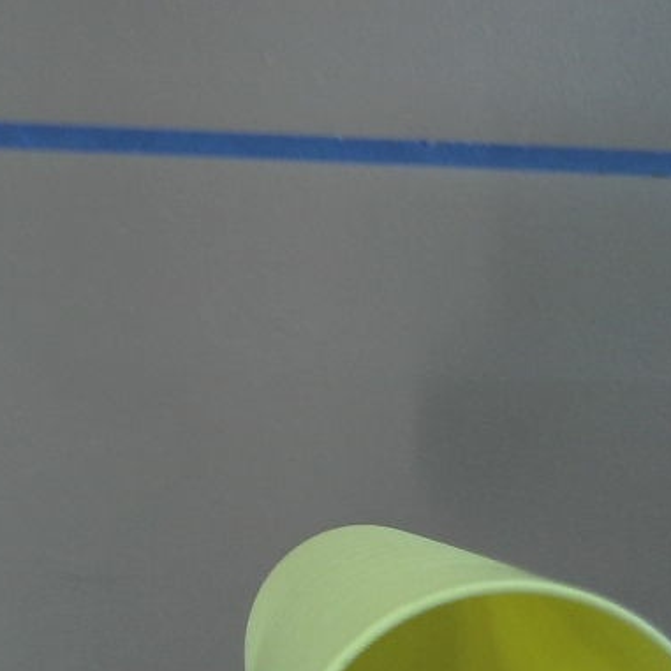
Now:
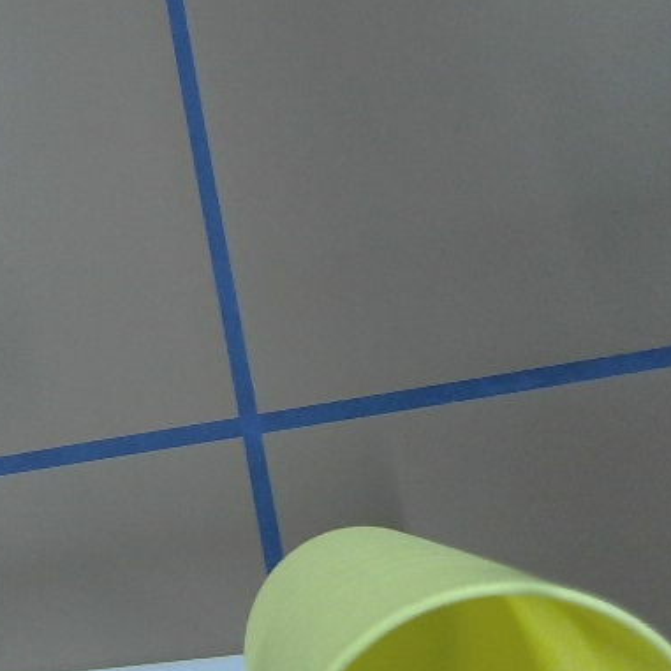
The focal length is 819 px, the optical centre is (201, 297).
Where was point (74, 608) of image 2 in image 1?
out of view
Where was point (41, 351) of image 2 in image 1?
out of view
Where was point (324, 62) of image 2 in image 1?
out of view
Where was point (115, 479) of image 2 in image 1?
out of view
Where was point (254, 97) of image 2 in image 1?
out of view
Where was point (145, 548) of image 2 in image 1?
out of view
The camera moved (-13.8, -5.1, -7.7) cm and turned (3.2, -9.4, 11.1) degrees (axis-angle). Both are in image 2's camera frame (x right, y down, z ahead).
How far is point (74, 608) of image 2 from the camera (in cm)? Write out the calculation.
In image 1: out of view, so can't triangulate
Depth ≈ 42.4 cm
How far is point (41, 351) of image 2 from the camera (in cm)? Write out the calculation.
In image 1: out of view, so can't triangulate
Depth ≈ 45.0 cm
